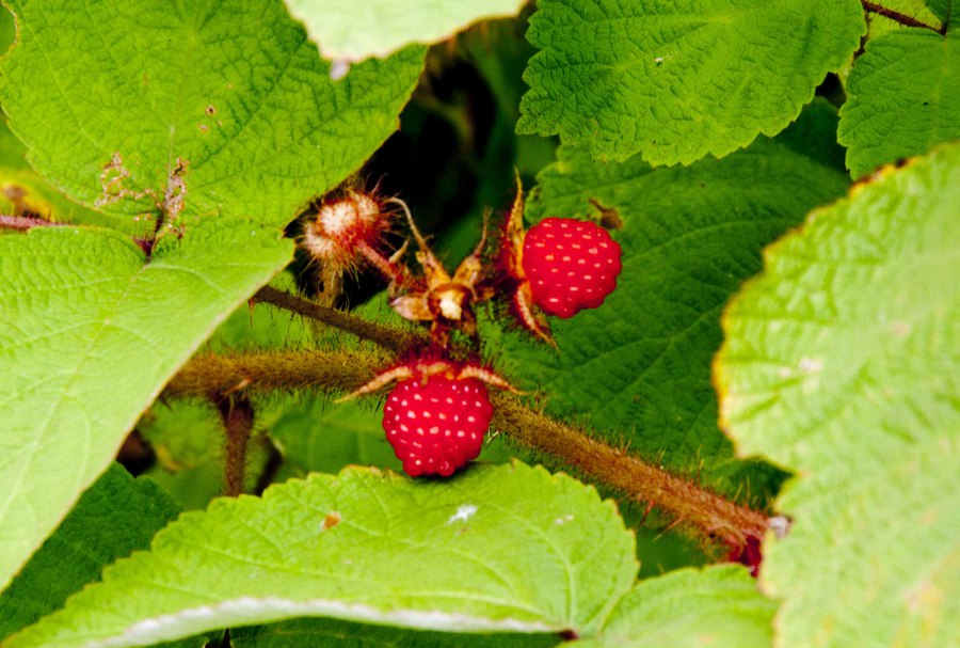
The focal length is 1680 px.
**Question:** What's the length of the vector from the red raspberry seen at (x=436, y=423) to the green leaf seen at (x=672, y=288)?
**Answer:** 5.7 centimeters

**Question:** how wide the red raspberry seen at (x=436, y=423) is?
**Answer:** Somewhere near 1.1 centimeters.

**Question:** Find the distance between the green leaf seen at (x=672, y=288) and the camera.
**Answer:** That's 21.9 centimeters.

**Question:** Checking: how far is the red raspberry seen at (x=436, y=423) from my camera right now?
**Answer:** That's 17.2 centimeters.

